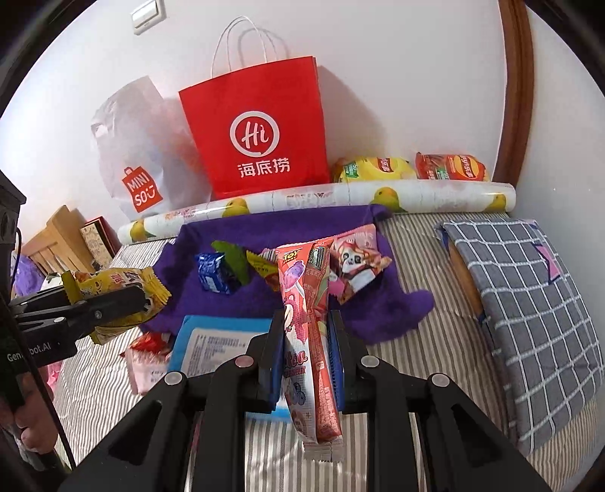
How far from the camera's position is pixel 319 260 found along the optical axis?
0.398 ft

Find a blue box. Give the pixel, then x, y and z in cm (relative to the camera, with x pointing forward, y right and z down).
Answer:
(212, 344), at (18.6, -8.5, 7.8)

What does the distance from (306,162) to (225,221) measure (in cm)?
17.0

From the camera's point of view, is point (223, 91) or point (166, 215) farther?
point (166, 215)

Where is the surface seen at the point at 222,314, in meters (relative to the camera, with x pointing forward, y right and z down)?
(0.274, -0.107, 0.072)

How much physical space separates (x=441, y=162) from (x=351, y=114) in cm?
21.1

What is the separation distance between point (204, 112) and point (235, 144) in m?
0.081

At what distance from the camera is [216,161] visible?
1.226ft

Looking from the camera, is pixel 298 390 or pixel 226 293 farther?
pixel 226 293

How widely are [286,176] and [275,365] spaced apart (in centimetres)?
36.3

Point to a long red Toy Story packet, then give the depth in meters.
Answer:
[308,329], 0.092 meters

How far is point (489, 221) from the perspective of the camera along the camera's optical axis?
0.291m

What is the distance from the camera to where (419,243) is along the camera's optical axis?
328 millimetres

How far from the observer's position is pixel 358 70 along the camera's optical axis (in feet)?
1.092

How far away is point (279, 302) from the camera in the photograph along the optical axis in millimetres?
278

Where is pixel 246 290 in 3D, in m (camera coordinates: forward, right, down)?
(0.298, -0.080, 0.044)

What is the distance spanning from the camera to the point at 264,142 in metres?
0.344

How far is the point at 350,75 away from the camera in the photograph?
342mm

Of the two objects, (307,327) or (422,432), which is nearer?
(422,432)
